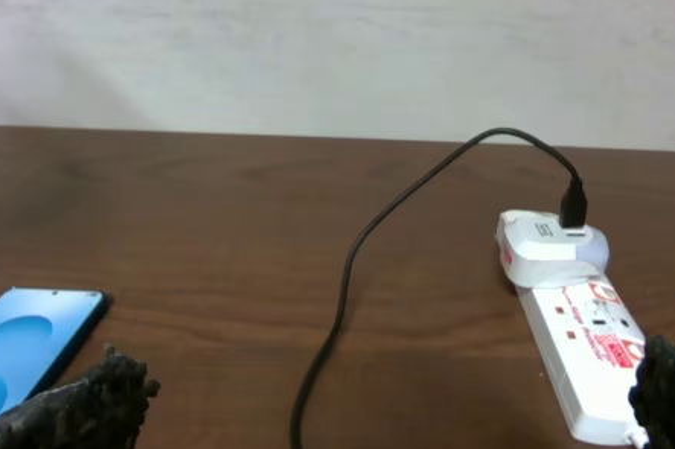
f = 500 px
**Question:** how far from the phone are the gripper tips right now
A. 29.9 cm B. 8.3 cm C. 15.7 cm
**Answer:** A

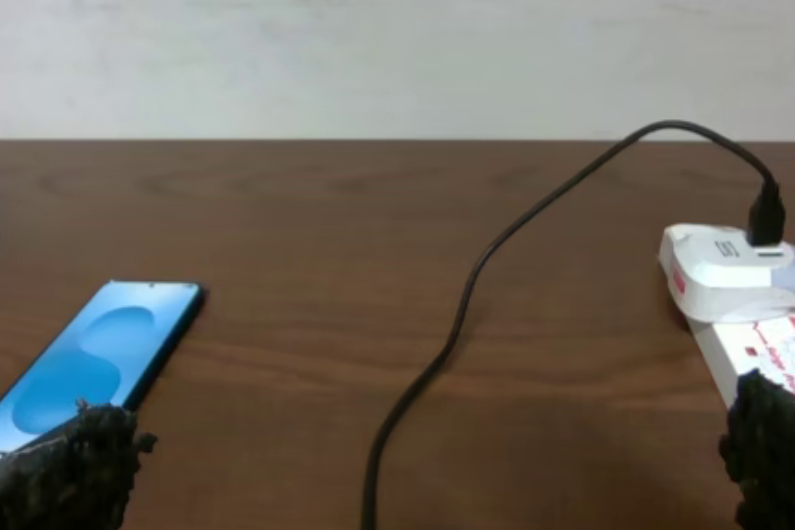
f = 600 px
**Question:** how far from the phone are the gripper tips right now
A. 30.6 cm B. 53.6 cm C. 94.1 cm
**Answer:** A

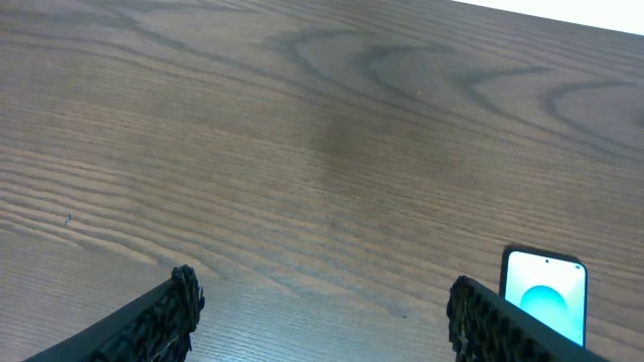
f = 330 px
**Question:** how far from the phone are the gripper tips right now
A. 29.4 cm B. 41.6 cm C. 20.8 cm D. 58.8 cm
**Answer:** A

